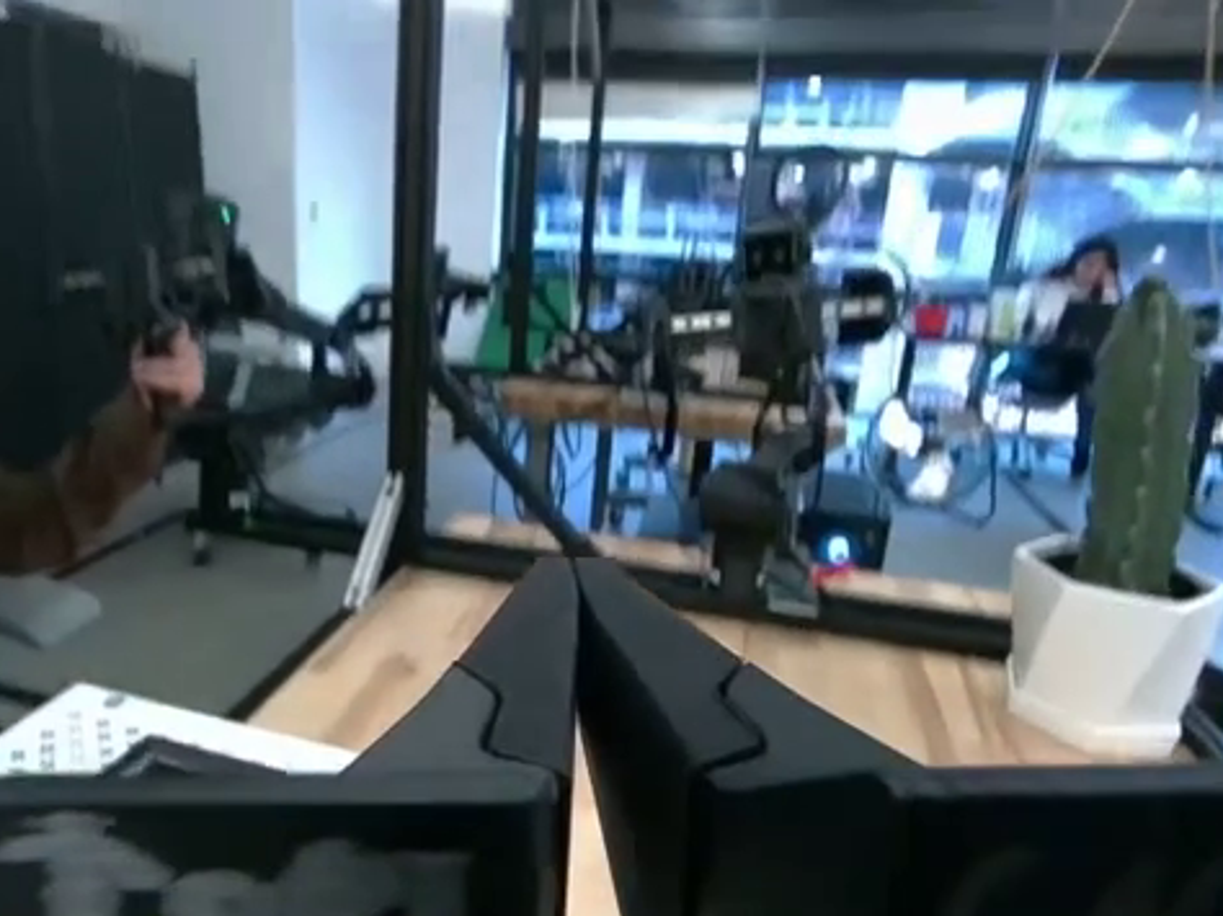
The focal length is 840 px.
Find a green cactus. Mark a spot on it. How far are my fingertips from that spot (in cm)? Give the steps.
Where the fingertips would meet: at (591, 603), depth ≈ 10.9 cm
Green cactus: at (1146, 388), depth ≈ 63.1 cm
Forward = object depth - fingertip depth = 63.1 - 10.9 = 52.2 cm
Right of the fingertips ≈ 47.4 cm
Down from the fingertips ≈ -7.3 cm
Straight-line distance = sqrt(forward^2 + right^2 + down^2) = sqrt(52.2^2 + 47.4^2 + (-7.3)^2) = 70.9 cm
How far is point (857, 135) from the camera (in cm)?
430.9
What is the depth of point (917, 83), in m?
4.224
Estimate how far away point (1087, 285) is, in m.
4.190
